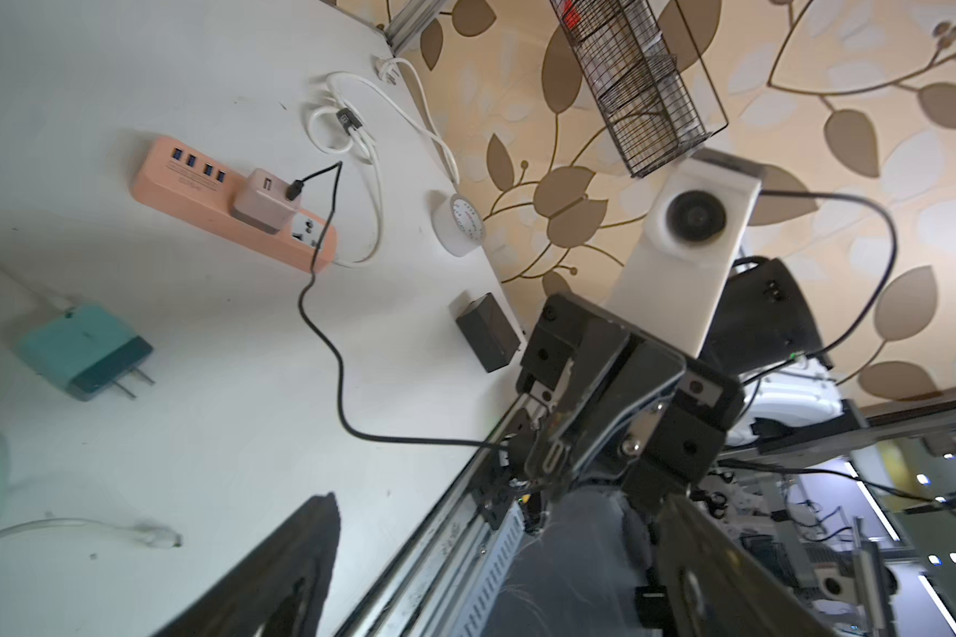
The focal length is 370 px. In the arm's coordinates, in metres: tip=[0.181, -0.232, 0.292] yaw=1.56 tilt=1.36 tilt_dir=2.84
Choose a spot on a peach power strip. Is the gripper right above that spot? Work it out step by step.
Peach power strip: at (204, 195)
Where the gripper would land: (135, 601)
Error right in the image ≈ -0.103 m, after correcting for the viewing angle (in raw pixels, the point is right of the landing spot)
Error up in the image ≈ 0.246 m
Image right, in the arm's axes = (cos(yaw), sin(yaw)) = (cos(1.56), sin(1.56)) = (0.011, 1.000)
Image up, in the arm's axes = (-sin(yaw), cos(yaw)) = (-1.000, 0.011)
Move = error right × image right + error up × image up = -0.103 × (0.011, 1.000) + 0.246 × (-1.000, 0.011) = (-0.247, -0.100) m
Goal = tip + move = (0.181, -0.232) + (-0.247, -0.100) = (-0.066, -0.332) m
Distance to move = √((-0.247)² + (-0.100)²) = 0.266 m
Lined up (within 0.02 m)? 0.266 ≥ 0.02, so no
